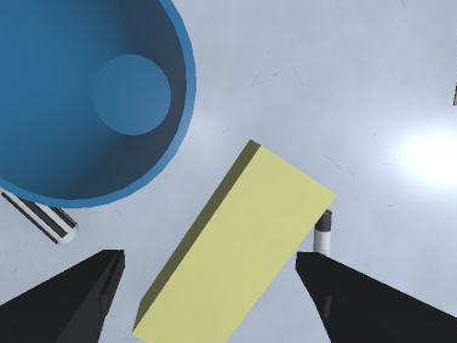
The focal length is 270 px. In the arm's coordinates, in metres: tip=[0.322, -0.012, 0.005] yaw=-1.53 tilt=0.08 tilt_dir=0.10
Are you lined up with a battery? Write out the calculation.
Battery: pixel (323, 234)
Going straight down, the gripper lands at: (206, 225)
Error right in the image ≈ 0.081 m
Error up in the image ≈ -0.014 m
Image right, in the arm's axes = (cos(yaw), sin(yaw)) = (cos(-1.53), sin(-1.53)) = (0.041, -0.999)
Image up, in the arm's axes = (-sin(yaw), cos(yaw)) = (0.999, 0.041)
Move = error right × image right + error up × image up = 0.081 × (0.041, -0.999) + (-0.014) × (0.999, 0.041) = (-0.011, -0.081) m
New position = tip + move = (0.322, -0.012) + (-0.011, -0.081) = (0.311, -0.093) m
Length of the move = √((-0.011)² + (-0.081)²) = 0.082 m
Lined up (within 0.02 m)? 0.082 ≥ 0.02, so no
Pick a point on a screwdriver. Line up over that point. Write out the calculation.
Screwdriver: pixel (39, 215)
Going straight down, the gripper lands at: (206, 225)
Error right in the image ≈ -0.107 m
Error up in the image ≈ -0.001 m
Image right, in the arm's axes = (cos(yaw), sin(yaw)) = (cos(-1.53), sin(-1.53)) = (0.041, -0.999)
Image up, in the arm's axes = (-sin(yaw), cos(yaw)) = (0.999, 0.041)
Move = error right × image right + error up × image up = -0.107 × (0.041, -0.999) + (-0.001) × (0.999, 0.041) = (-0.005, 0.107) m
New position = tip + move = (0.322, -0.012) + (-0.005, 0.107) = (0.317, 0.095) m
Length of the move = √((-0.005)² + 0.107²) = 0.107 m
Lined up before the move (within 0.02 m)? 0.107 ≥ 0.02, so no
